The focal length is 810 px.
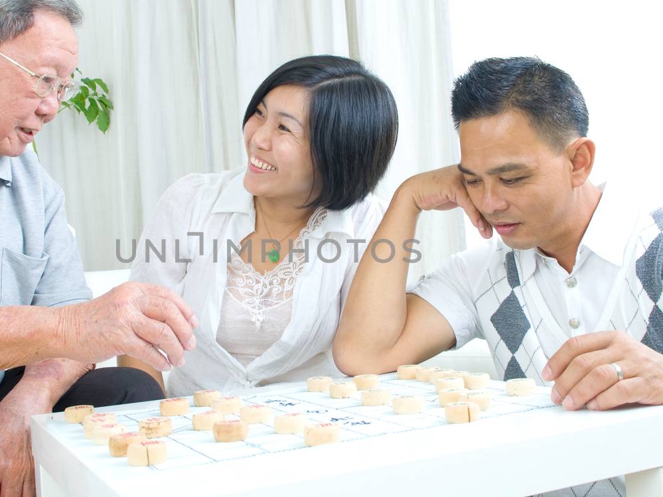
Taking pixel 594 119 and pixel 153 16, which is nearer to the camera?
pixel 594 119

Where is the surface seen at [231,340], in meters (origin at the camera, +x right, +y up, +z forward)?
(-0.21, -0.19, 1.70)

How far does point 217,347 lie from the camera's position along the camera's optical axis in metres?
1.66

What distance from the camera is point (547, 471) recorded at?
80cm

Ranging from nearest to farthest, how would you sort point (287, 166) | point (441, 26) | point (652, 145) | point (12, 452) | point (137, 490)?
point (137, 490), point (12, 452), point (287, 166), point (652, 145), point (441, 26)

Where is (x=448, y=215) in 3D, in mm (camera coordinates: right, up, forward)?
(364, 102, 2575)

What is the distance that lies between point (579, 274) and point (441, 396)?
496 mm

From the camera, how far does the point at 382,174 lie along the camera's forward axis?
1.88 meters

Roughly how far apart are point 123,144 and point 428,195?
8.17 ft

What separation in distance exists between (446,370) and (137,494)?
670 mm

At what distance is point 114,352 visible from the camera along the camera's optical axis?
1043 millimetres

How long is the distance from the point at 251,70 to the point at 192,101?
0.54 m

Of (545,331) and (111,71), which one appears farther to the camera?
(111,71)

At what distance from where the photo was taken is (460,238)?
2.56m

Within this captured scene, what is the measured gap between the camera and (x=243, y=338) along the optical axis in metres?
1.70

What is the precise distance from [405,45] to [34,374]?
1.73 metres

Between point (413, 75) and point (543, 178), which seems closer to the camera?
point (543, 178)

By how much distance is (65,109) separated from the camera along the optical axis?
150 inches

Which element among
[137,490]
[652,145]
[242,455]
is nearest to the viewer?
[137,490]

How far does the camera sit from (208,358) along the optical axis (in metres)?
1.71

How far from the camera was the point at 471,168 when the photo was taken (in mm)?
1395

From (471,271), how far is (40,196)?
0.84m

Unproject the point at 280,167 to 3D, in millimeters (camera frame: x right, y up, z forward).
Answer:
(-108, 171, 1711)
